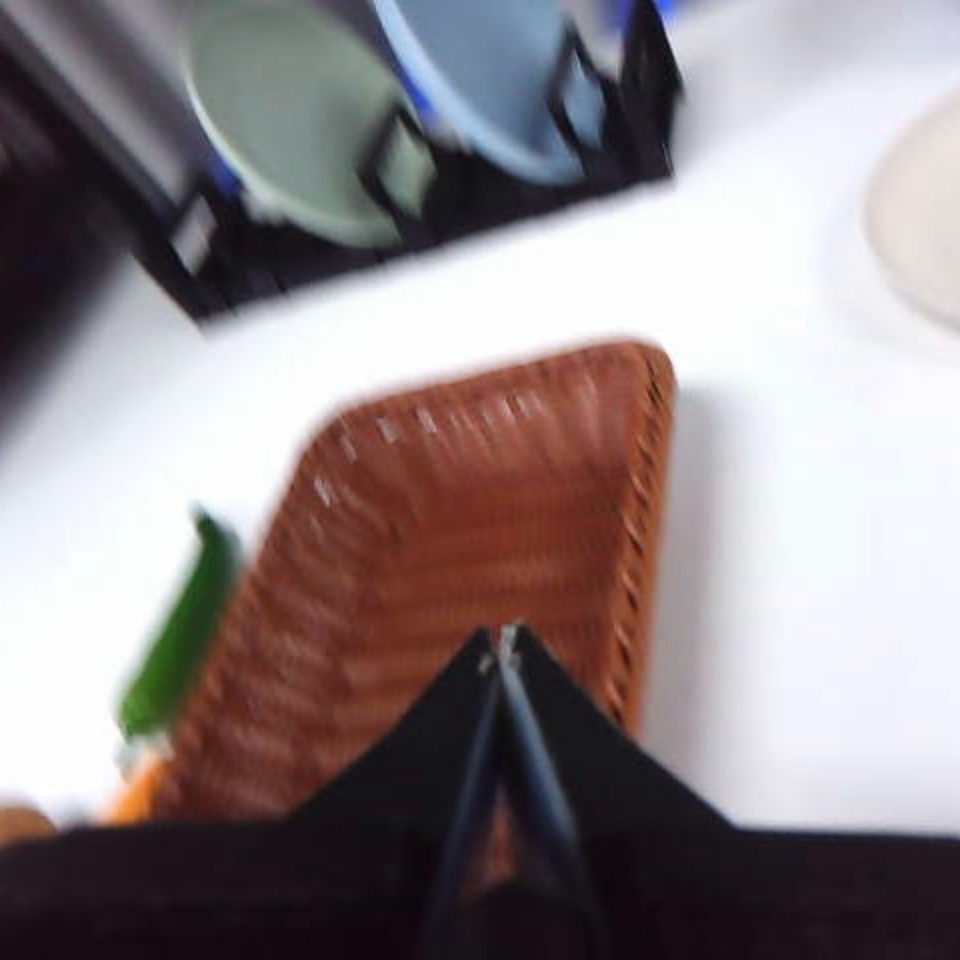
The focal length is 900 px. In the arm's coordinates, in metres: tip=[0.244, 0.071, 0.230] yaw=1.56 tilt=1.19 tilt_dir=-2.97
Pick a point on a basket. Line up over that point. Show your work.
Basket: pixel (449, 543)
Spot straight below the gripper: below the picture
Offset right in the picture: about -0.119 m
Offset up in the picture: about 0.221 m
Picture right, in the arm's axes = (cos(yaw), sin(yaw)) = (cos(1.56), sin(1.56)) = (0.011, 1.000)
Picture up, in the arm's axes = (-sin(yaw), cos(yaw)) = (-1.000, 0.011)
Move = offset right * picture right + offset up * picture up = -0.119 * (0.011, 1.000) + 0.221 * (-1.000, 0.011) = (-0.222, -0.117) m
Goal = tip + move = (0.244, 0.071) + (-0.222, -0.117) = (0.022, -0.046) m
Distance to move = sqrt((-0.222)^2 + (-0.117)^2) = 0.251 m
Lined up before moving (within 0.02 m)? 0.251 >= 0.02, so no
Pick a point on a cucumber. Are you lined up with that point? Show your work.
Cucumber: pixel (181, 631)
Spot straight below the gripper: below the picture
Offset right in the picture: about -0.267 m
Offset up in the picture: about 0.200 m
Picture right, in the arm's axes = (cos(yaw), sin(yaw)) = (cos(1.56), sin(1.56)) = (0.011, 1.000)
Picture up, in the arm's axes = (-sin(yaw), cos(yaw)) = (-1.000, 0.011)
Move = offset right * picture right + offset up * picture up = -0.267 * (0.011, 1.000) + 0.200 * (-1.000, 0.011) = (-0.203, -0.265) m
Goal = tip + move = (0.244, 0.071) + (-0.203, -0.265) = (0.041, -0.194) m
Distance to move = sqrt((-0.203)^2 + (-0.265)^2) = 0.334 m
Lined up (within 0.02 m)? 0.334 >= 0.02, so no
